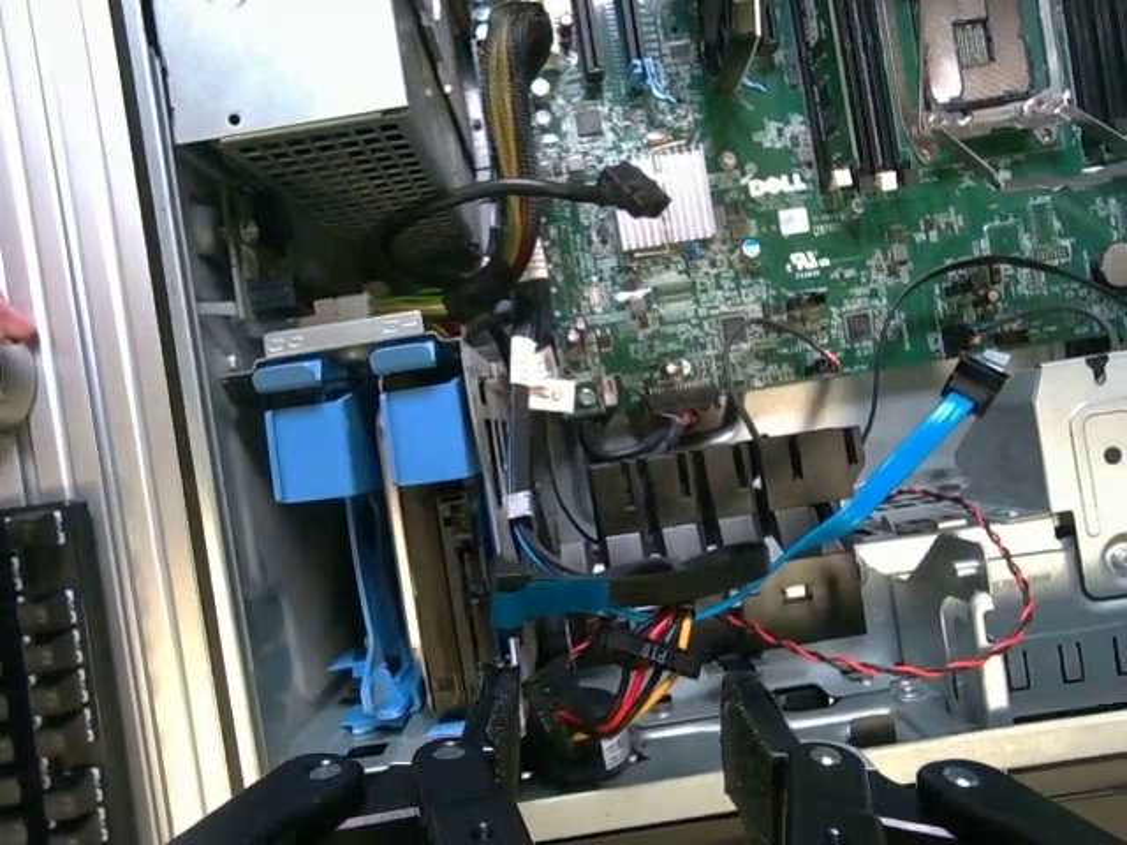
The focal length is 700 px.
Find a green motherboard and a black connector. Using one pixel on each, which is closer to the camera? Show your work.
Green motherboard: pixel (803, 254), depth ≈ 32.5 cm
Black connector: pixel (624, 185), depth ≈ 25.3 cm
Comparison: 25.3 < 32.5
Closer to the camera: black connector
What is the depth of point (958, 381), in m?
0.210
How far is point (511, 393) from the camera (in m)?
0.263
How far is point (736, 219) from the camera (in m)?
0.325
